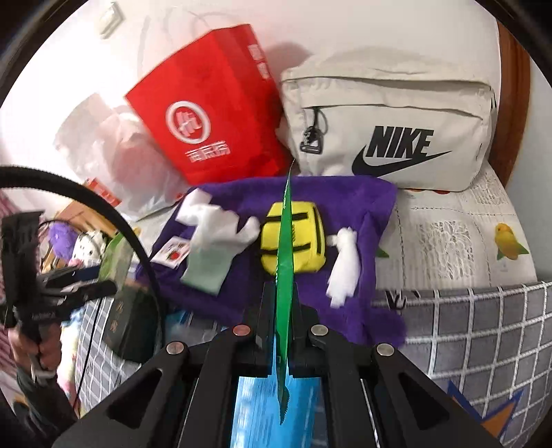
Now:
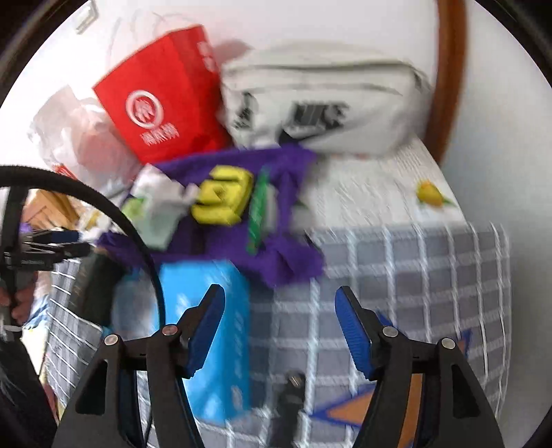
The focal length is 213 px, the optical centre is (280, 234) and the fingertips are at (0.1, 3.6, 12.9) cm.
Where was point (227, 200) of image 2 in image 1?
[296, 243]
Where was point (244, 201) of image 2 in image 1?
[315, 244]
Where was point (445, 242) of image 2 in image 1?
[521, 307]
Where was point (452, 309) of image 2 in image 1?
[511, 376]
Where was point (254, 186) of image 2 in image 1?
[327, 226]
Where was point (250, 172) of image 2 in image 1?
[321, 206]
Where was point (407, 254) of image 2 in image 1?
[488, 323]
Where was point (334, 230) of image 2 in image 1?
[419, 291]
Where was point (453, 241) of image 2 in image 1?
[527, 304]
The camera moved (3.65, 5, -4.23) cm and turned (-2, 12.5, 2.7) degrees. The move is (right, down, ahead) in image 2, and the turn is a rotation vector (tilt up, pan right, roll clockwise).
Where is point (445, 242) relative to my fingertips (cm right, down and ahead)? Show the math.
Match in image 1: (521, 307)
Lens distortion: too large to triangulate
Depth by eye ≈ 19.6 cm
Right of the camera ≈ 19.4 cm
Down from the camera ≈ 1.0 cm
Offset = (right, down, depth) - fingertips = (19.4, 1.0, 19.6) - (0.1, 3.6, 12.9) = (19.3, -2.6, 6.7) cm
Between the fingers? no
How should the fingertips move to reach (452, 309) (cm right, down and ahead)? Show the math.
Match in image 1: (511, 376)
Lens distortion: too large to triangulate
Depth by eye ≈ 17.0 cm
Right of the camera ≈ 19.3 cm
Down from the camera ≈ 8.5 cm
Offset = (right, down, depth) - fingertips = (19.3, 8.5, 17.0) - (0.1, 3.6, 12.9) = (19.2, 4.9, 4.1) cm
Between the fingers? no
